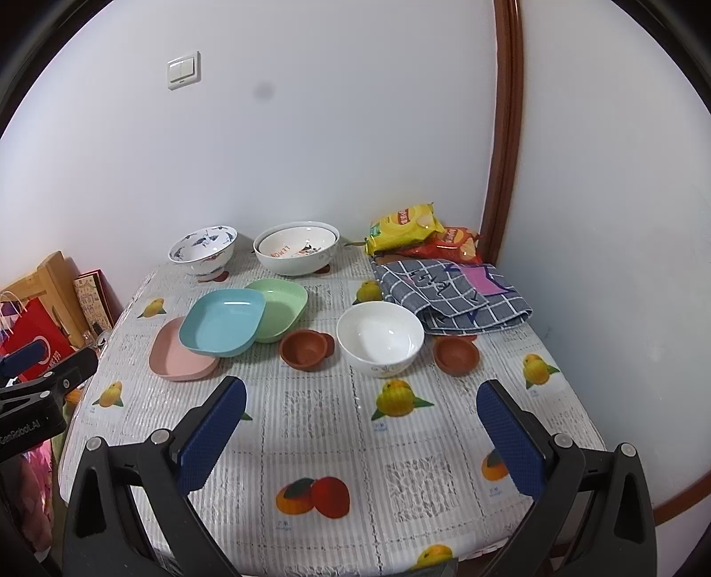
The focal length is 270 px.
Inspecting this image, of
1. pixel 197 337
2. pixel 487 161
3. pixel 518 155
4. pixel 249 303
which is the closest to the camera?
pixel 197 337

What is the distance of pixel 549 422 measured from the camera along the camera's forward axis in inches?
11.75

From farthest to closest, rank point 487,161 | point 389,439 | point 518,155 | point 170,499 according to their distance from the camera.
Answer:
point 487,161 → point 518,155 → point 389,439 → point 170,499

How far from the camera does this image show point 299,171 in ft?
1.939

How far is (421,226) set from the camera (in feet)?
1.864

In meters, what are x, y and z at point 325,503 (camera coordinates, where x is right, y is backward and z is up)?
(-0.039, -0.238, -0.220)

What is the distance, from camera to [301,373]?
0.384 m

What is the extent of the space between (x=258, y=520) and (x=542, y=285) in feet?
2.343

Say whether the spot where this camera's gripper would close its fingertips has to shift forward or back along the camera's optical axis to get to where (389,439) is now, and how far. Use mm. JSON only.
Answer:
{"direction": "forward", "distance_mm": 175}

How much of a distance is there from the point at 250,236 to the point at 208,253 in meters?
0.122

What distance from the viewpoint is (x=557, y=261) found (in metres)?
0.501

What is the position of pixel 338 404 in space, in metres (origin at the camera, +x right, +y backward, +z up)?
(-0.030, -0.345, -0.135)

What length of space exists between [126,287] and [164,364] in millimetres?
558

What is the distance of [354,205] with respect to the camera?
66.4 centimetres

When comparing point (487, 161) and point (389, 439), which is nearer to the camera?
point (389, 439)

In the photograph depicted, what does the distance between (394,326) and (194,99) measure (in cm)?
68.2

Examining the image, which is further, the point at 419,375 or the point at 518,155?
the point at 518,155

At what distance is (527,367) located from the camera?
0.384 meters

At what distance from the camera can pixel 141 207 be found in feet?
1.781

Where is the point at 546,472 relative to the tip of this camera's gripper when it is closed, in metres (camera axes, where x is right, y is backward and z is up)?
(0.052, 0.075, -0.012)

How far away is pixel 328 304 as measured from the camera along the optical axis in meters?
0.507

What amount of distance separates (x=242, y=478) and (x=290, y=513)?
0.234 feet

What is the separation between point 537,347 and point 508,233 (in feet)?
1.285

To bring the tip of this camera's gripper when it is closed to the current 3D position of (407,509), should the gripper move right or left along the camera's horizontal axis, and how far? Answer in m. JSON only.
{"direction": "right", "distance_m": 0.049}

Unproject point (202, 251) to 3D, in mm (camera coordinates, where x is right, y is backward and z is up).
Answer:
(-410, -615, 132)

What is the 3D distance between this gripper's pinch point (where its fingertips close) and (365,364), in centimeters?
20.9

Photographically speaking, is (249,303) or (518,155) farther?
(518,155)
